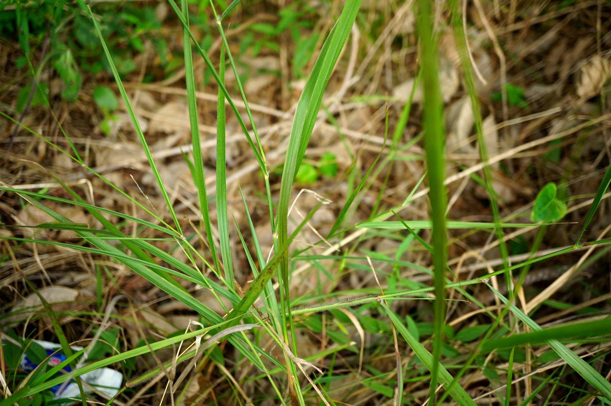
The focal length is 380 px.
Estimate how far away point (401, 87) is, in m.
0.489
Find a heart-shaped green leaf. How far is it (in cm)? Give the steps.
Location: (548, 205)
Edge pixels: (545, 222), (553, 182)
Size in the image = √((553 − 545)² + (222 − 182)²) = 41 px
Actual size ≈ 3.3 cm
Depth = focal length × actual size / size in the image = 380 × 3.3 / 41 = 30.6 cm
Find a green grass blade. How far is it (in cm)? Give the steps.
Location: (161, 284)
Edge pixels: (21, 191), (274, 360)
Size in the image = √((274 − 21)² + (360 − 191)²) = 304 px
Actual size ≈ 18.4 cm
Depth = focal length × actual size / size in the image = 380 × 18.4 / 304 = 23.0 cm
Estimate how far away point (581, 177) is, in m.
0.381
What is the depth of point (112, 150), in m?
0.419
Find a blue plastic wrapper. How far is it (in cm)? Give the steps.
Location: (89, 379)
Edge pixels: (23, 356), (118, 389)
Size in the image = √((118 − 23)² + (389 − 356)²) = 101 px
Actual size ≈ 7.4 cm
Depth = focal length × actual size / size in the image = 380 × 7.4 / 101 = 27.8 cm
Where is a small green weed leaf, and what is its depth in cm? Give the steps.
Location: (68, 75)
Edge pixels: (63, 51), (73, 100)
Size in the image = √((73 − 63)² + (100 − 51)²) = 50 px
Actual size ≈ 4.7 cm
Depth = focal length × actual size / size in the image = 380 × 4.7 / 50 = 35.7 cm
